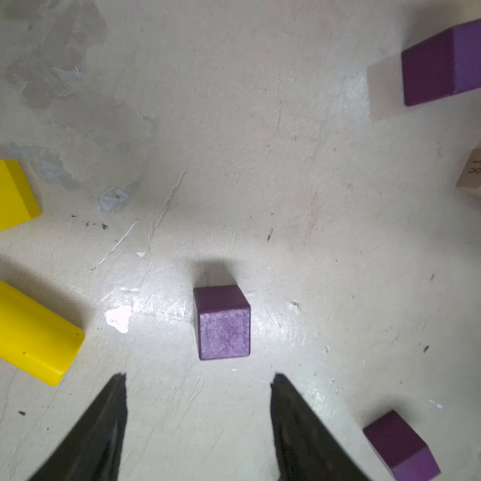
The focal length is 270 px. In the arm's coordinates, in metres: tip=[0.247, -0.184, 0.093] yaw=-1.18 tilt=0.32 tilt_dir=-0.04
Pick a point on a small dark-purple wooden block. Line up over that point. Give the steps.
Small dark-purple wooden block: at (222, 303)
Where the gripper would land: (183, 293)
Offset right in the image ≈ 0.021 m
Offset up in the image ≈ 0.003 m
Image right, in the arm's axes = (cos(yaw), sin(yaw)) = (cos(-1.18), sin(-1.18)) = (0.381, -0.925)
Image up, in the arm's axes = (-sin(yaw), cos(yaw)) = (0.925, 0.381)
Move = offset right × image right + offset up × image up = 0.021 × (0.381, -0.925) + 0.003 × (0.925, 0.381) = (0.011, -0.018) m
Target = tip + move = (0.247, -0.184) + (0.011, -0.018) = (0.258, -0.202) m
Length of the move = √(0.011² + (-0.018)²) = 0.021 m
Lined up before moving (within 0.02 m)? 0.021 ≥ 0.02, so no
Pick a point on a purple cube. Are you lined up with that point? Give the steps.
Purple cube: at (457, 62)
Where the gripper would land: (183, 293)
Offset right in the image ≈ 0.135 m
Offset up in the image ≈ 0.120 m
Image right, in the arm's axes = (cos(yaw), sin(yaw)) = (cos(-1.18), sin(-1.18)) = (0.381, -0.925)
Image up, in the arm's axes = (-sin(yaw), cos(yaw)) = (0.925, 0.381)
Move = offset right × image right + offset up × image up = 0.135 × (0.381, -0.925) + 0.120 × (0.925, 0.381) = (0.162, -0.079) m
Target = tip + move = (0.247, -0.184) + (0.162, -0.079) = (0.409, -0.263) m
Length of the move = √(0.162² + (-0.079)²) = 0.180 m
Lined up (within 0.02 m)? 0.180 ≥ 0.02, so no
